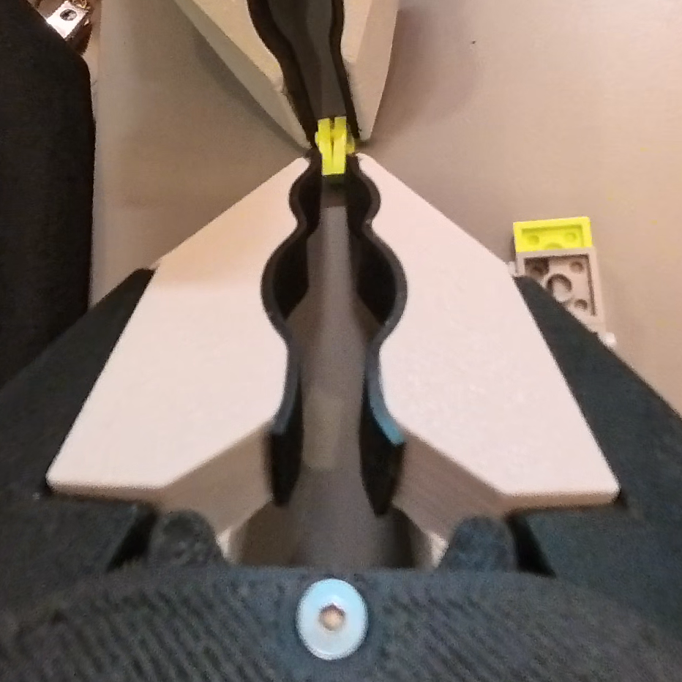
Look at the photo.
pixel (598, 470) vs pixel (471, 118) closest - Pixel (598, 470)
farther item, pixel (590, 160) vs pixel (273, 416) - Pixel (590, 160)
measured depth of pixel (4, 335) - 16.5cm
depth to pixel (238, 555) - 15.7cm
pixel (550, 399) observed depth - 7.8cm
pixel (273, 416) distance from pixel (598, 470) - 3.7cm
